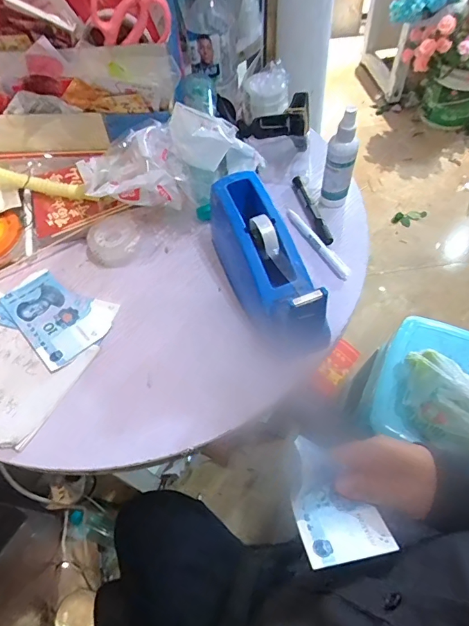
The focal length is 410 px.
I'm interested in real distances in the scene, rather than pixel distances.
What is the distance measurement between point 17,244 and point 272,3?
0.562 m

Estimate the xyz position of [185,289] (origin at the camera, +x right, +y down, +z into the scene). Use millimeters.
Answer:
(-63, -30, 531)

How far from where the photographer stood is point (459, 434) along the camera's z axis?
0.630 metres

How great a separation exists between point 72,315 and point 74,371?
0.074 meters

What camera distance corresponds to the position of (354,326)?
138.6cm

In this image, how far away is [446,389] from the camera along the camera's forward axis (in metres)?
0.654

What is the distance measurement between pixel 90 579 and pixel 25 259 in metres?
0.808

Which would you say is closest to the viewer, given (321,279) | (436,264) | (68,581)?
(321,279)

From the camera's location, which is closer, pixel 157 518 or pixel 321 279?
pixel 321 279

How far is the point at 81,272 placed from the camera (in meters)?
0.551

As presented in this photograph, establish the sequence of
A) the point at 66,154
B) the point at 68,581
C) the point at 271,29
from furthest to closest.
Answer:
1. the point at 68,581
2. the point at 271,29
3. the point at 66,154

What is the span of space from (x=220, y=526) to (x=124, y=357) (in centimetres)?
34.9

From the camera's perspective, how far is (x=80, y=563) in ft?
3.212

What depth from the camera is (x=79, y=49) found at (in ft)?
1.778

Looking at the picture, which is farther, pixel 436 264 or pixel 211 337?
pixel 436 264

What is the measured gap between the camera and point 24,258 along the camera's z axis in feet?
1.844

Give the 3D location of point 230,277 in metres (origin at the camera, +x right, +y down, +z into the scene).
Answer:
(-0.004, -0.044, 0.516)

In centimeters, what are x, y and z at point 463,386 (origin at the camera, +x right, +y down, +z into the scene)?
(36.2, 11.6, 65.4)

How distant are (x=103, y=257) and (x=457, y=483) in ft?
1.514

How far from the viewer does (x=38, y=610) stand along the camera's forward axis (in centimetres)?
89.4

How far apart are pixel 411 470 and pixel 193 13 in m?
0.688

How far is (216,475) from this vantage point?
1.094 meters

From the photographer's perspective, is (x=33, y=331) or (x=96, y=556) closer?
(x=33, y=331)
